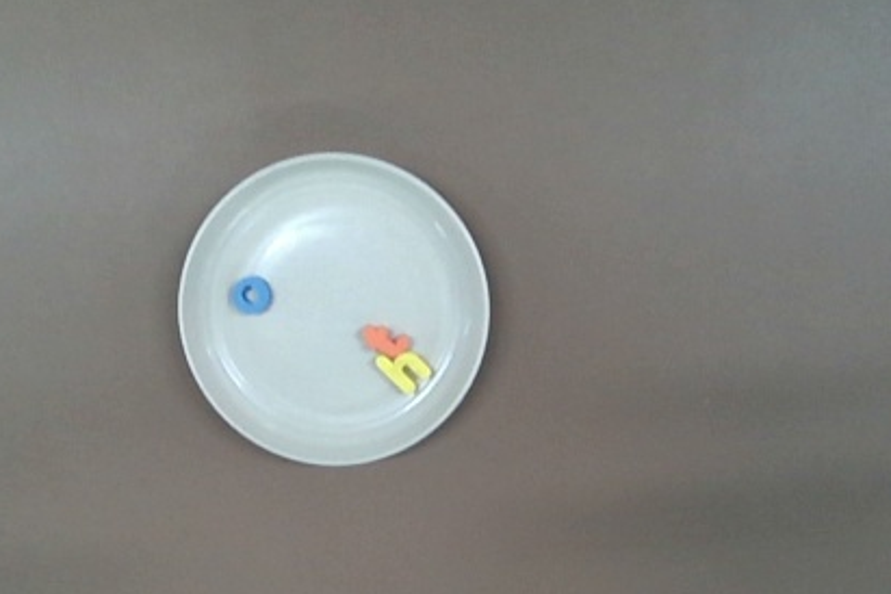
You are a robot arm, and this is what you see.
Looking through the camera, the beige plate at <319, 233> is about 54.3 cm away.
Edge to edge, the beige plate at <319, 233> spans 19.8 cm.
